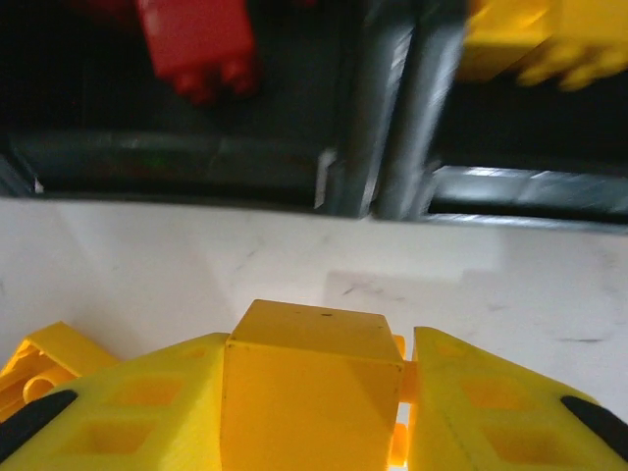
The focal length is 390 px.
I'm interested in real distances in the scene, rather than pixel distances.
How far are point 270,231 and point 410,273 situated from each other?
59 millimetres

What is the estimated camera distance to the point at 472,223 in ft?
0.40

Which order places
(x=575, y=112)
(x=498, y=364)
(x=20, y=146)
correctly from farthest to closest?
1. (x=575, y=112)
2. (x=20, y=146)
3. (x=498, y=364)

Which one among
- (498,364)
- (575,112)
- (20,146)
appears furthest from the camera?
(575,112)

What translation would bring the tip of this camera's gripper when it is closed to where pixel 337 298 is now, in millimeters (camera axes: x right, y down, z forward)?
(9, -3, 61)

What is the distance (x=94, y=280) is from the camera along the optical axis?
0.511ft

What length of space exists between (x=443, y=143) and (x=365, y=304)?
0.07m

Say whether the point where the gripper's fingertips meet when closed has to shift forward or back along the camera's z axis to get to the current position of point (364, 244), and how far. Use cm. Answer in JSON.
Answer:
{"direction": "forward", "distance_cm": 5.9}

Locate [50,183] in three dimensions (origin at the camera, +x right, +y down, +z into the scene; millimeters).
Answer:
(-83, -16, 120)

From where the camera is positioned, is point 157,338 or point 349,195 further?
point 157,338

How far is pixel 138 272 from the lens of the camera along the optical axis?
156 millimetres

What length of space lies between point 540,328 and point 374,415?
0.11 meters

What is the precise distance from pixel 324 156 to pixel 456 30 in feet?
0.15

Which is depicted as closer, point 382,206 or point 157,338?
point 382,206

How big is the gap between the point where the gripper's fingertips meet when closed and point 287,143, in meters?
0.06

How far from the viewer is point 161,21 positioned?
0.379 ft

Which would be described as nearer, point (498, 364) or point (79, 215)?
point (498, 364)

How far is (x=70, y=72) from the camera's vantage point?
13.9cm

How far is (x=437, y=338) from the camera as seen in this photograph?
0.09 metres

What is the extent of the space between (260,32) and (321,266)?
0.307 feet

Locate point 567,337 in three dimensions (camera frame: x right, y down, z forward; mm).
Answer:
(105, 42, 156)

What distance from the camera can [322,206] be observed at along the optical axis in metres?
0.12

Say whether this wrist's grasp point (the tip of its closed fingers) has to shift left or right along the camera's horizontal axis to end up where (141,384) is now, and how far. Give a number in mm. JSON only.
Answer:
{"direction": "left", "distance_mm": 31}

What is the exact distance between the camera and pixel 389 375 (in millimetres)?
75

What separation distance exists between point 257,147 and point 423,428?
0.265 feet

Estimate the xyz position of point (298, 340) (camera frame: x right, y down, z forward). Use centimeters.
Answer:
(-0.3, 2.3, 8.1)

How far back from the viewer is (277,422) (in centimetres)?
7.9
